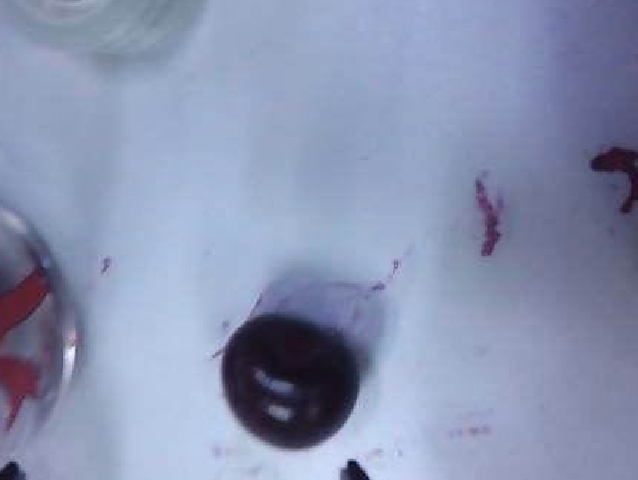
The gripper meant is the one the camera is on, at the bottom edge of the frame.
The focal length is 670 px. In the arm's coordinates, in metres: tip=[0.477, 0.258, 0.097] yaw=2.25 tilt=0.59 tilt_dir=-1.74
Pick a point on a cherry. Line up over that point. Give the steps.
Cherry: pixel (288, 379)
Where the gripper would land: (280, 377)
Offset right in the image ~ 0.001 m
Offset up in the image ~ 0.000 m
Image right, in the arm's axes = (cos(yaw), sin(yaw)) = (cos(2.25), sin(2.25)) = (-0.628, 0.778)
Image up, in the arm's axes = (-sin(yaw), cos(yaw)) = (-0.778, -0.628)
Move = offset right * image right + offset up * image up = 0.001 * (-0.628, 0.778) + 0.000 * (-0.778, -0.628) = (-0.001, 0.001) m
Goal = tip + move = (0.477, 0.258) + (-0.001, 0.001) = (0.476, 0.259) m
Length of the move = sqrt((-0.001)**2 + 0.001**2) = 0.001 m
Already lined up (within 0.02 m)? 0.001 < 0.02, so yes
